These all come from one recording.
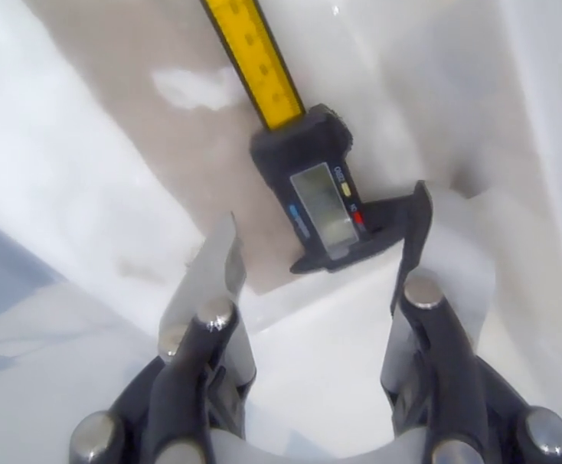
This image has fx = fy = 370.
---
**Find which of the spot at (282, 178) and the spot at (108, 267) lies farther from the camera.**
the spot at (108, 267)

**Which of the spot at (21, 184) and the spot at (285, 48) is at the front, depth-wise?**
the spot at (285, 48)

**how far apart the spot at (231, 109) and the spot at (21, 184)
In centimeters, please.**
roughly 9.0cm

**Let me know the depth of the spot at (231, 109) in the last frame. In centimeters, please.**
roughly 13.7cm

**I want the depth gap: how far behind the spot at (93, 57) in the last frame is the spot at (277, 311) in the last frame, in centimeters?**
roughly 7.7cm

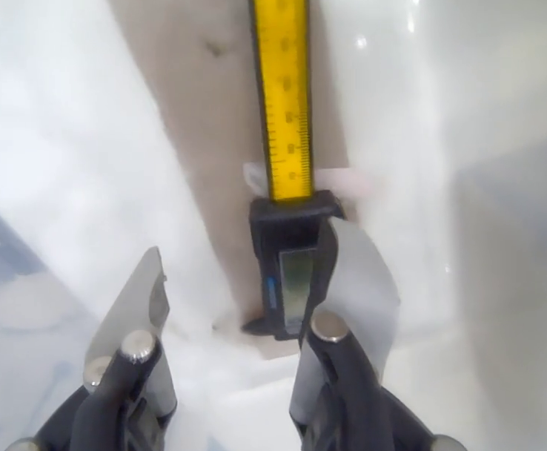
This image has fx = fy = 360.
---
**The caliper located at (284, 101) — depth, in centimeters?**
roughly 11.2cm

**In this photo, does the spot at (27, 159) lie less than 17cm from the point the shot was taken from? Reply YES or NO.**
YES

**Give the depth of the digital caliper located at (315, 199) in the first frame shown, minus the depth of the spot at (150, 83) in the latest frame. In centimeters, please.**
2.7cm

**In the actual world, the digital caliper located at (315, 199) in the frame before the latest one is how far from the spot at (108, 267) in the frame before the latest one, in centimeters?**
roughly 10.5cm

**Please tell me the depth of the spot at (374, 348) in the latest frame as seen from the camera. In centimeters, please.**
roughly 9.3cm

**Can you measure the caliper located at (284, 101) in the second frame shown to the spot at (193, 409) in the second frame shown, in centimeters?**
roughly 19.1cm

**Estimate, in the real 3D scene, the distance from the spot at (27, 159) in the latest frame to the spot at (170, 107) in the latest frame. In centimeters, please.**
roughly 5.7cm

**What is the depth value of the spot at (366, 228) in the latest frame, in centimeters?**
roughly 15.1cm

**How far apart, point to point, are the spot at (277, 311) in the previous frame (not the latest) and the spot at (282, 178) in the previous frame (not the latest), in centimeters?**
roughly 9.2cm

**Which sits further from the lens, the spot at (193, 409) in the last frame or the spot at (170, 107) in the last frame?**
the spot at (193, 409) in the last frame

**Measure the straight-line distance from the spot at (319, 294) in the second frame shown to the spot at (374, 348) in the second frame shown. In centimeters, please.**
roughly 2.0cm

